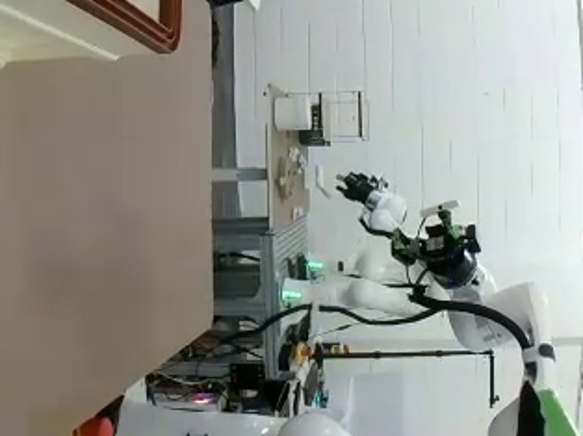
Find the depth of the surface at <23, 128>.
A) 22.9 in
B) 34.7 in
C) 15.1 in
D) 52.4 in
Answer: A) 22.9 in
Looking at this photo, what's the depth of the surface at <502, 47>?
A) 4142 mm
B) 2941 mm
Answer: A) 4142 mm
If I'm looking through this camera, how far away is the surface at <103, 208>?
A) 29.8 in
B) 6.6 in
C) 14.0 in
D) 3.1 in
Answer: A) 29.8 in
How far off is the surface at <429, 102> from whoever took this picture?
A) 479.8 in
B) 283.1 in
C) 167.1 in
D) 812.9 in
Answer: C) 167.1 in
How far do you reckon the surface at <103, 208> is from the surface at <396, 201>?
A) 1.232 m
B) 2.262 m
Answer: B) 2.262 m
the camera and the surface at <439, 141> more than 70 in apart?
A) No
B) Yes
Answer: B) Yes
